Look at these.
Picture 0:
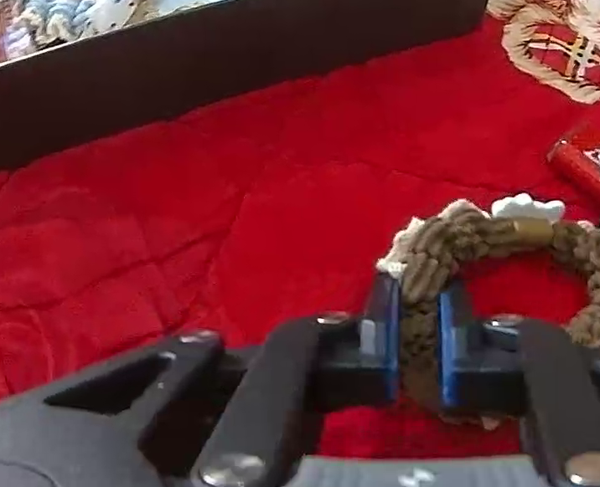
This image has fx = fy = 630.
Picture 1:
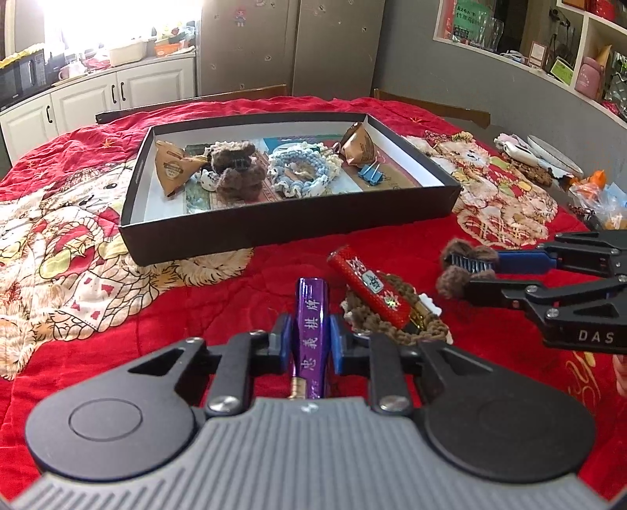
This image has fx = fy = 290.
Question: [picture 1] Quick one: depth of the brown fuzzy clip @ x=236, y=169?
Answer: 24.6 cm

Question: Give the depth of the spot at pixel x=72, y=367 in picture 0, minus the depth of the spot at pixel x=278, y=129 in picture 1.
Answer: -21.2 cm

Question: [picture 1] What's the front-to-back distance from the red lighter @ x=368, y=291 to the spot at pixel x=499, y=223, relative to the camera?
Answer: 11.6 cm

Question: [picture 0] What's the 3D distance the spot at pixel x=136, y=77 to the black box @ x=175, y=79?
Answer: 1.4 cm

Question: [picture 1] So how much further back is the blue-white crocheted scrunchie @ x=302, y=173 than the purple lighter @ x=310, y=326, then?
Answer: 13.8 cm

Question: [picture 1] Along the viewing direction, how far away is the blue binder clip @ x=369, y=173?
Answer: 31.4 cm

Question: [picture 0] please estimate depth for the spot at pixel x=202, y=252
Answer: 18.3 cm

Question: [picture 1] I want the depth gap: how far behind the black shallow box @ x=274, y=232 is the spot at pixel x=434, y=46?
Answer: 78.4 cm

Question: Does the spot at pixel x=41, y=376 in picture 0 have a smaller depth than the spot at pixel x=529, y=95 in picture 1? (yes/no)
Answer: yes

